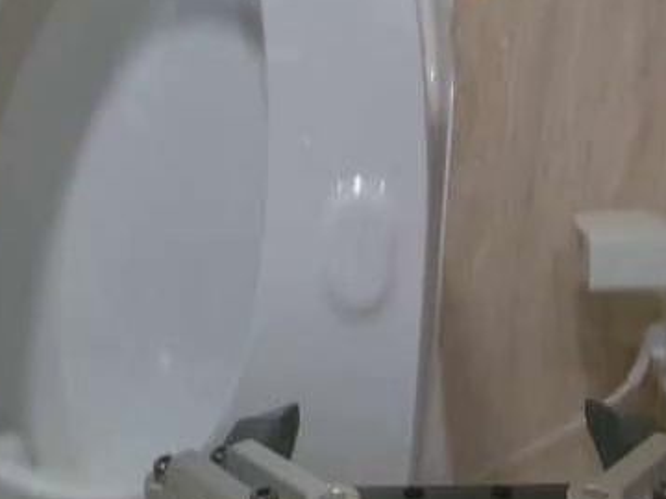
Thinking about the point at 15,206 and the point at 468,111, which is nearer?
the point at 15,206

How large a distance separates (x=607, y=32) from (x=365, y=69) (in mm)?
446

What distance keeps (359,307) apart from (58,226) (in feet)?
0.759

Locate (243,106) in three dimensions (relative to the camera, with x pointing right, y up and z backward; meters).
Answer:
(-0.055, 0.068, -0.389)

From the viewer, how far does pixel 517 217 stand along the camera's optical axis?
2.157 feet

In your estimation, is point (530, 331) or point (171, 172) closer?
point (171, 172)

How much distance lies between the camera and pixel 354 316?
0.915ft

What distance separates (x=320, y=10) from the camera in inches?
11.00

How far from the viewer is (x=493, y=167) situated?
0.653 m

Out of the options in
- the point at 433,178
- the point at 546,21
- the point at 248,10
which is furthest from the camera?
the point at 546,21

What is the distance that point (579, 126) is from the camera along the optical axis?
0.627 metres

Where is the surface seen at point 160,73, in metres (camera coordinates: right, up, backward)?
(-0.107, 0.084, -0.396)

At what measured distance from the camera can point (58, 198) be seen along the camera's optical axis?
40.9 centimetres

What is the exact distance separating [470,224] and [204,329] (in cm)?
36.2

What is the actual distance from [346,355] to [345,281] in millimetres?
26

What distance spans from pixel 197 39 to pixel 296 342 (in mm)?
182

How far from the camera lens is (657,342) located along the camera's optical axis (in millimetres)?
549

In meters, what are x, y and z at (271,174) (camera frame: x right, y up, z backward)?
(-0.028, 0.026, -0.286)

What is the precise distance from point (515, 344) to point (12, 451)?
0.496 metres

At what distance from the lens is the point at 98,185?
1.336 feet

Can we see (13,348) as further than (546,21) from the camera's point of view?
No

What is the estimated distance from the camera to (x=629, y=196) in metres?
0.630

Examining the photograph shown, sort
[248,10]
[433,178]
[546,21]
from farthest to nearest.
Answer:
[546,21]
[248,10]
[433,178]
